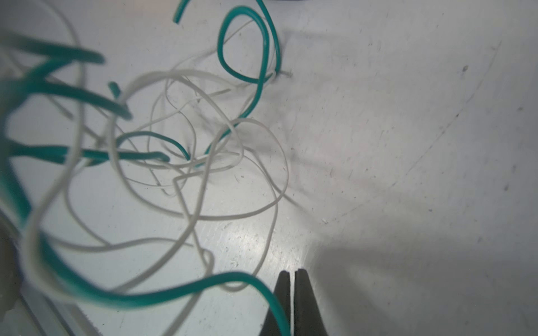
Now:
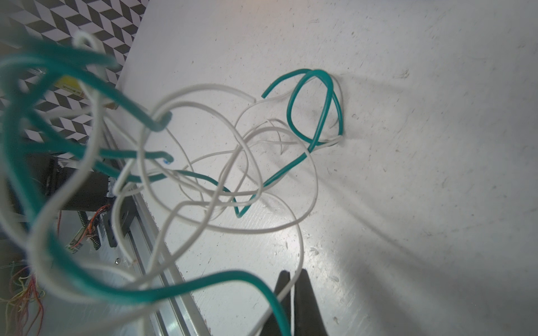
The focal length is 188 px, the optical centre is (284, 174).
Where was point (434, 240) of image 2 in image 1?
[330, 229]
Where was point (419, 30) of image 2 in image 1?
[297, 37]
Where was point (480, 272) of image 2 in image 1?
[365, 249]
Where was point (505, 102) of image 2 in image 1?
[363, 97]
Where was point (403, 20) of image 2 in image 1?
[284, 26]
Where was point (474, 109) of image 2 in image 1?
[344, 107]
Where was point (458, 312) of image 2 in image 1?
[354, 289]
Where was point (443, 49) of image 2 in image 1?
[317, 54]
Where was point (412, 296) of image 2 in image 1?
[320, 286]
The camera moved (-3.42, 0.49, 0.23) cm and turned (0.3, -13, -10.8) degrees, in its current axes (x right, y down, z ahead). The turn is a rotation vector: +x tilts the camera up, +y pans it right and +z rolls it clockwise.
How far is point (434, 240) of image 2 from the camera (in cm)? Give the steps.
In image 1: (330, 229)
Lens distortion: small
With the camera's turn undone = (330, 229) rotated by (-0.3, 13, 10.8) degrees = (366, 247)
Disparity in x = 366 - 434 = -68 px
Pixels from centre = 366 - 284 = 82 px
Depth = (focal length * move right - pixels from centre * move ahead) / disparity = (188 * (-3.42) - 82 * 0.23) / (-68) = (-642.96 - 18.86) / (-68) = -661.82 / (-68) = 9.7 cm
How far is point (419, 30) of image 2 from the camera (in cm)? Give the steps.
In image 1: (297, 37)
Lens distortion: small, but non-square pixels can throw off triangulation
Depth ≈ 12.7 cm
